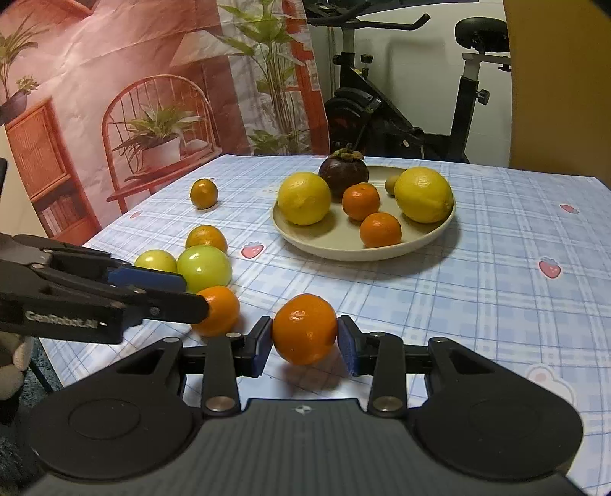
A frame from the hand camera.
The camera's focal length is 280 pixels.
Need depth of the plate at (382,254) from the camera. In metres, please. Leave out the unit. 0.220
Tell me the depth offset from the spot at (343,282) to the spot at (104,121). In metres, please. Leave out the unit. 0.448
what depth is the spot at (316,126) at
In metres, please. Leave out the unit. 1.160
